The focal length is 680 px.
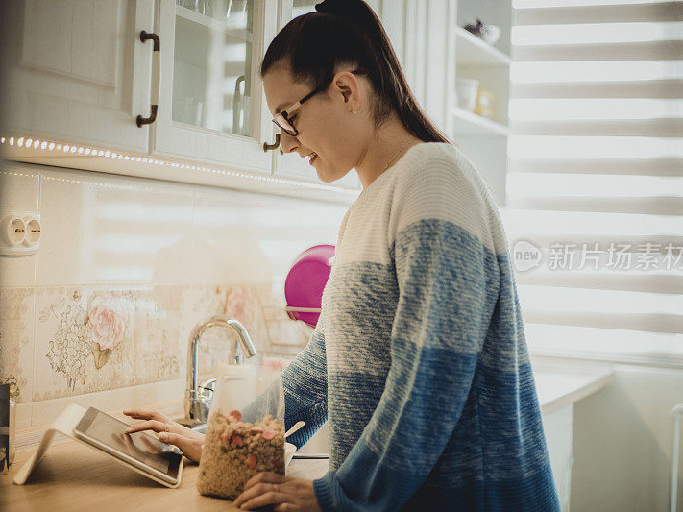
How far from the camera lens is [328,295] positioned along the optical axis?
0.95m

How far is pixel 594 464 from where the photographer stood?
2603 millimetres

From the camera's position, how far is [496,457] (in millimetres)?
834

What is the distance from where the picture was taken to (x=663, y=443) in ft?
8.27

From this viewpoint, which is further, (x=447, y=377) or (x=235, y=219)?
(x=235, y=219)

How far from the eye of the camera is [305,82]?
3.36 ft

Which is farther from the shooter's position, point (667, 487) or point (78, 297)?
point (667, 487)

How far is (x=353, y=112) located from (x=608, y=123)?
2.00m

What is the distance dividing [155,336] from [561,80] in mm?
1982

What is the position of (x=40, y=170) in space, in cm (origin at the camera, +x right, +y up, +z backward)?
(-60, 17, -134)

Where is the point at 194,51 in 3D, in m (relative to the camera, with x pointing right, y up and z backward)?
(-0.28, 0.39, -1.30)

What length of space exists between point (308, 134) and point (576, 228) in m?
1.95

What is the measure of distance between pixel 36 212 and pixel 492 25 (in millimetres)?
2089

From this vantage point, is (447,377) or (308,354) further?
(308,354)

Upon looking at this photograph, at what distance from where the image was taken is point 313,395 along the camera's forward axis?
1.17 meters

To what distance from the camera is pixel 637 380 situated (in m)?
2.57

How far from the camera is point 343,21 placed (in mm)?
1018

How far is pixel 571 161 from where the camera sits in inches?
107

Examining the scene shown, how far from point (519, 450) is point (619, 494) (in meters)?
2.04

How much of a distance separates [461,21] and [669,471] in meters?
1.94

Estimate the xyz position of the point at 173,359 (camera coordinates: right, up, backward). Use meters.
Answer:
(-0.42, -0.26, -1.68)

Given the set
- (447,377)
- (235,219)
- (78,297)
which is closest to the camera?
(447,377)

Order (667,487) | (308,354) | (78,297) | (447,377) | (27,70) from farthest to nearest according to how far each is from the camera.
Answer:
(667,487) → (78,297) → (308,354) → (27,70) → (447,377)
